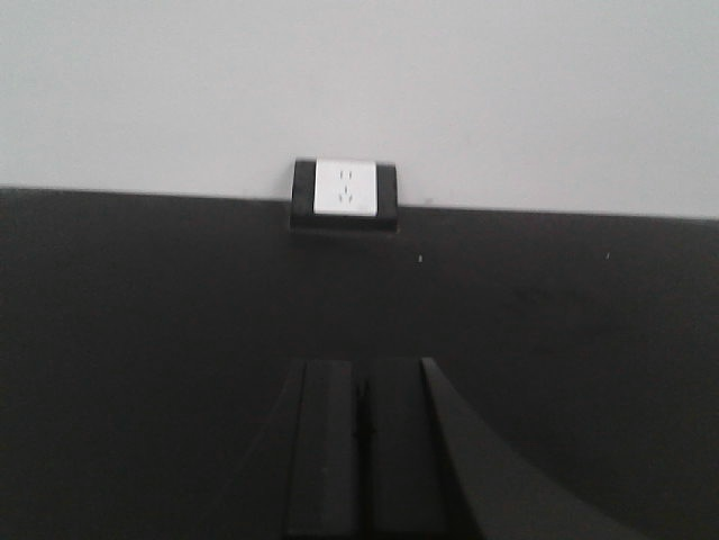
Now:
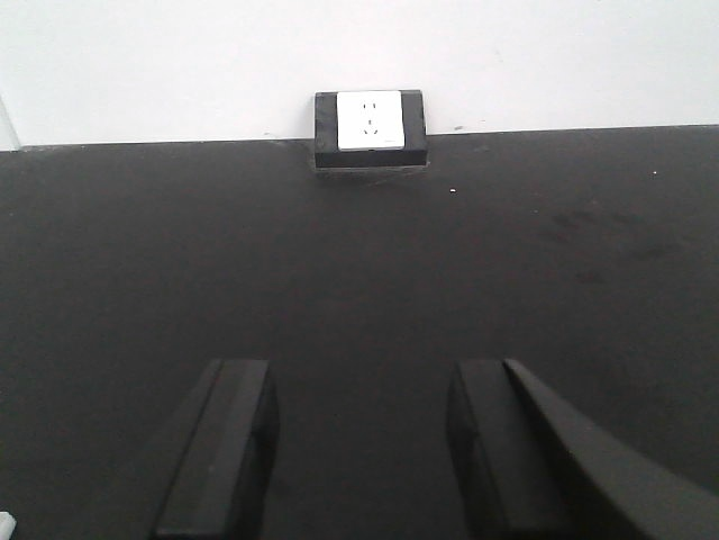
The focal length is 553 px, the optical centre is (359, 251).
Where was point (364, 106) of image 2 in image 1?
[341, 175]
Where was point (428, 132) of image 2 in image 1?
[400, 202]
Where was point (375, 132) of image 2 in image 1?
[350, 199]
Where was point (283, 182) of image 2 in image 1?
[258, 240]
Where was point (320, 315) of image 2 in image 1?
[282, 371]
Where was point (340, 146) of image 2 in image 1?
[316, 210]
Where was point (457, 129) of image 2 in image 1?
[428, 202]
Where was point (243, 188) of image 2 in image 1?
[218, 242]
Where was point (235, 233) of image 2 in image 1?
[205, 285]
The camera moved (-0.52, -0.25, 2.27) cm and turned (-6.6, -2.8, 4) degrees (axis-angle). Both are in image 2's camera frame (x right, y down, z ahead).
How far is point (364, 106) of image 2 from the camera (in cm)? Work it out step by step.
In image 1: (341, 175)
Lens distortion: small
With the camera's turn undone = (341, 175) rotated by (6.6, 2.8, -4) degrees = (360, 109)
Parallax in x = 360 − 364 = -4 px, too small to triangulate
Depth by eye ≈ 73.6 cm
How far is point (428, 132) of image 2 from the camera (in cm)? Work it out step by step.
In image 1: (400, 202)
Lens distortion: small
With the camera's turn undone = (400, 202) rotated by (6.6, 2.8, -4) degrees = (422, 133)
Parallax in x = 422 − 428 = -6 px, too small to triangulate
Depth by eye ≈ 79.9 cm
